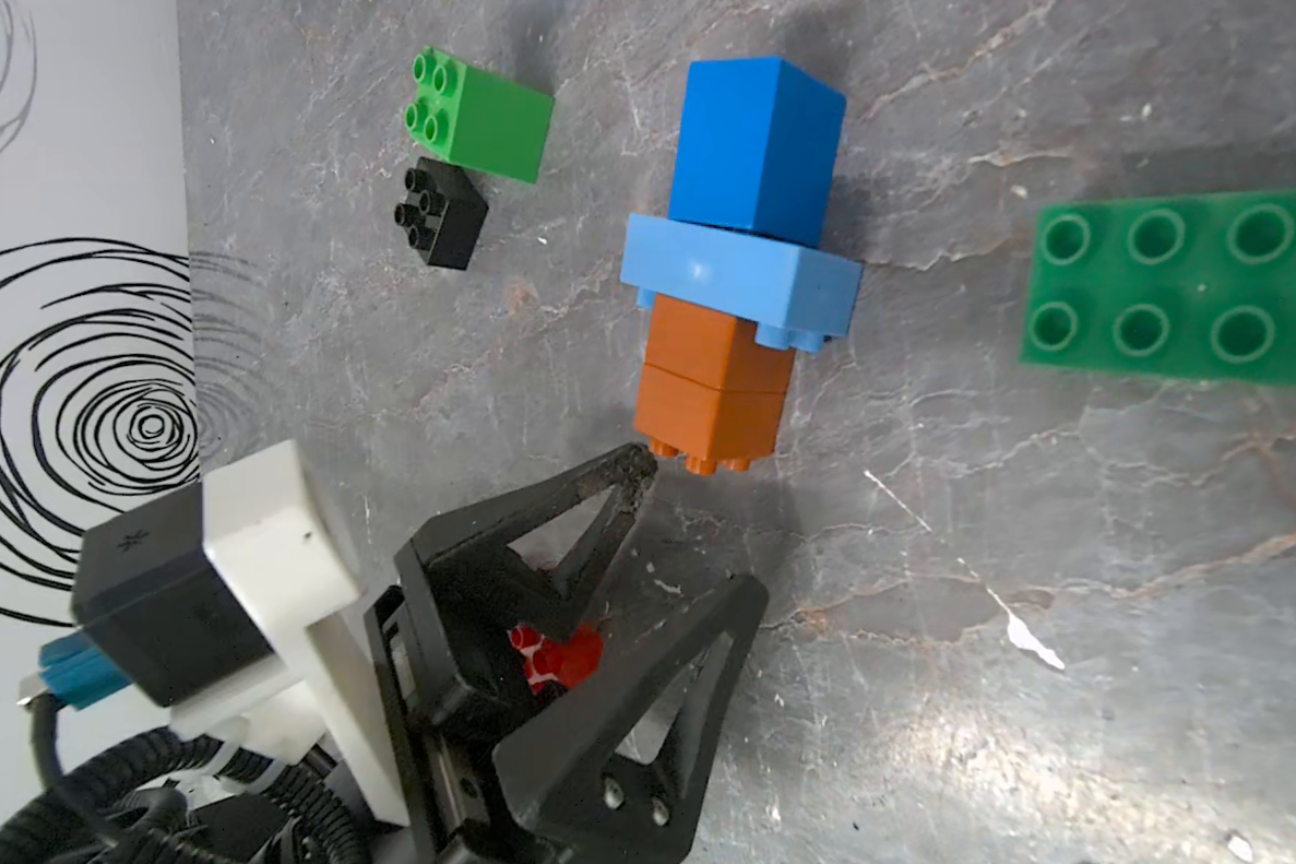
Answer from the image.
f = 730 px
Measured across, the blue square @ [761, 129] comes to 43 mm.
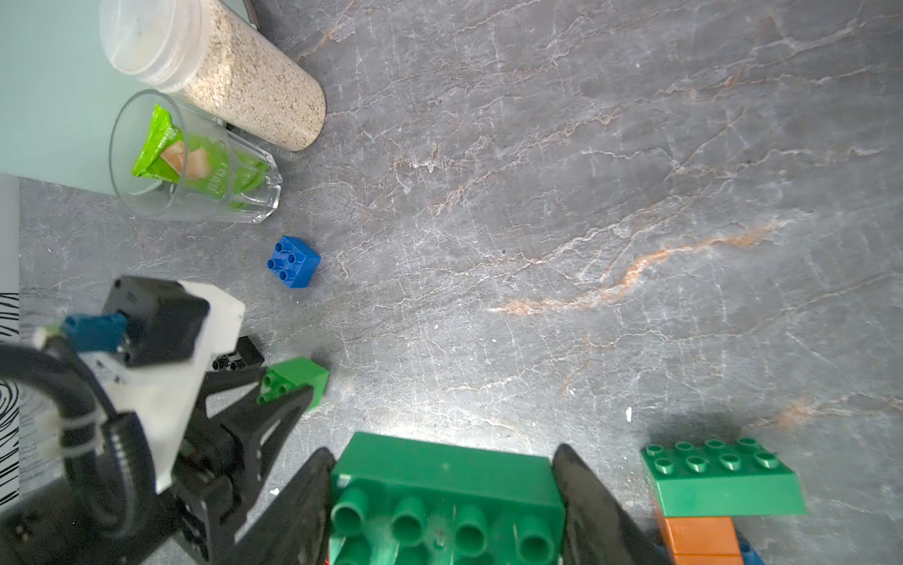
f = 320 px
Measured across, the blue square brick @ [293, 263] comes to 39 mm.
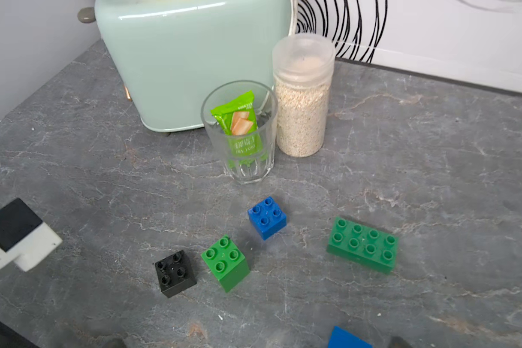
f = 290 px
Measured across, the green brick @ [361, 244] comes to 35 mm.
